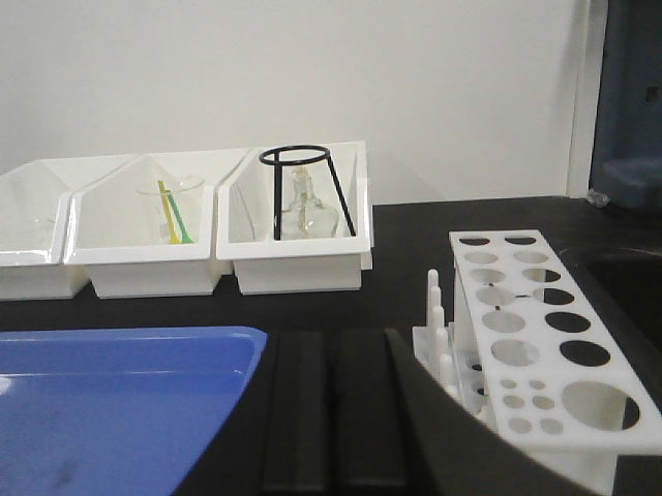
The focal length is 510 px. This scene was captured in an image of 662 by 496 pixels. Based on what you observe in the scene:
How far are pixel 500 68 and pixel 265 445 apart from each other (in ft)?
2.35

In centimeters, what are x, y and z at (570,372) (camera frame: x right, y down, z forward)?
(11.6, 6.7, 24.7)

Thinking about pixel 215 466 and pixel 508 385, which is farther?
pixel 508 385

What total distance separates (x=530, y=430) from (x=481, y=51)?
0.59 m

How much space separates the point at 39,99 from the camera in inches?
30.00

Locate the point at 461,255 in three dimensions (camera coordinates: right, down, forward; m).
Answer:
(0.097, 0.016, 0.374)

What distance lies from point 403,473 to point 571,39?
73.8 centimetres

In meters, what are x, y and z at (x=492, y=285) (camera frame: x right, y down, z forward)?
(0.105, 0.034, 0.329)

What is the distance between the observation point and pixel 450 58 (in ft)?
2.29

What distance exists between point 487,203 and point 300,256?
367 millimetres

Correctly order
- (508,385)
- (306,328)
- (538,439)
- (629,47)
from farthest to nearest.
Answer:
(629,47) → (306,328) → (508,385) → (538,439)

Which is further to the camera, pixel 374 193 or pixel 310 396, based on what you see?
pixel 374 193

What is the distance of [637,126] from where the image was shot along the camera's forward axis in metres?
0.68

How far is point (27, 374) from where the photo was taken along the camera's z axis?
0.44 metres

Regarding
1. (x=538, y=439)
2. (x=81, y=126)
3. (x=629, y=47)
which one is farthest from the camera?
(x=81, y=126)

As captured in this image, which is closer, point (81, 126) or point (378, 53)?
point (378, 53)

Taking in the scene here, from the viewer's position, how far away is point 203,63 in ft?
2.38

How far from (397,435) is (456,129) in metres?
0.70

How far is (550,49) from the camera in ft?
2.24

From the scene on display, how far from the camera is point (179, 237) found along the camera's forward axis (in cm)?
62.4

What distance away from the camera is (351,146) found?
689 millimetres

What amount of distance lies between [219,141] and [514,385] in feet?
2.03

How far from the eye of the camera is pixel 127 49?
0.72 meters
